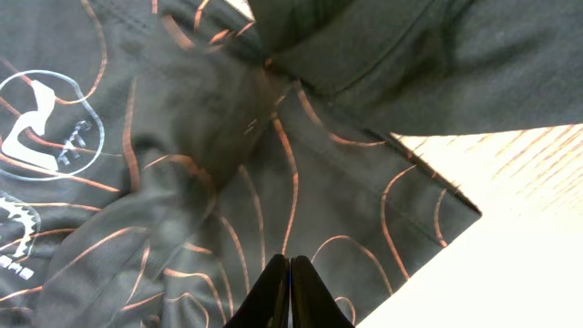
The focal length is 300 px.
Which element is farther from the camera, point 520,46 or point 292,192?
point 292,192

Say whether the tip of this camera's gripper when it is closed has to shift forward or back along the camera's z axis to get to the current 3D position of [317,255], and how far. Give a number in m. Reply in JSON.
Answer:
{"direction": "forward", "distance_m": 0.042}

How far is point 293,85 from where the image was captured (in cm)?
11.0

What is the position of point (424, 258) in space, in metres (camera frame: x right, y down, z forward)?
(0.063, 0.044, 0.137)

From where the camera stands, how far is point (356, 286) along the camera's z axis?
14.3cm

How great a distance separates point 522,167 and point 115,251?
18.1 cm

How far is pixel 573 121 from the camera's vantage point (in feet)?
0.343

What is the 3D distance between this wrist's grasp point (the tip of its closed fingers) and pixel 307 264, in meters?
0.015

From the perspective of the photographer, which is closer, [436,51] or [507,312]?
[436,51]

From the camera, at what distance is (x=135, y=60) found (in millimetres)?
107

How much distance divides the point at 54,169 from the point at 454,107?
0.509ft

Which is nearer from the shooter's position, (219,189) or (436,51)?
(436,51)

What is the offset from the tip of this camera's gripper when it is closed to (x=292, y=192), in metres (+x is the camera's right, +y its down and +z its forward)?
(0.002, -0.022, 0.031)

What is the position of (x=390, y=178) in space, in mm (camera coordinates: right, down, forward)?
(42, 6, 124)

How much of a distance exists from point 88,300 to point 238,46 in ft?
0.463

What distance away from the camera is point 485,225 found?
0.429 ft

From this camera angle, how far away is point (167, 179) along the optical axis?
122mm

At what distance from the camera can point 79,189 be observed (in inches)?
4.89

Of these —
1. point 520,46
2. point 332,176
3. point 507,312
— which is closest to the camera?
point 520,46

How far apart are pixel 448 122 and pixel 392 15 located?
0.041 metres

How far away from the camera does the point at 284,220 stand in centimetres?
13.0

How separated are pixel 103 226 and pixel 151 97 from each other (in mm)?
64

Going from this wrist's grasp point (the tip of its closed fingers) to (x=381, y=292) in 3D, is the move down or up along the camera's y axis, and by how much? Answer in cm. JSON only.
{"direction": "down", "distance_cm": 2.8}

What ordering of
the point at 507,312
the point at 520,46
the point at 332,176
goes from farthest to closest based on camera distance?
the point at 507,312
the point at 332,176
the point at 520,46

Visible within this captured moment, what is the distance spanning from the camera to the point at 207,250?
136 mm

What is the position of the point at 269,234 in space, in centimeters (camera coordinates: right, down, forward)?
(-0.9, 3.2, 13.3)
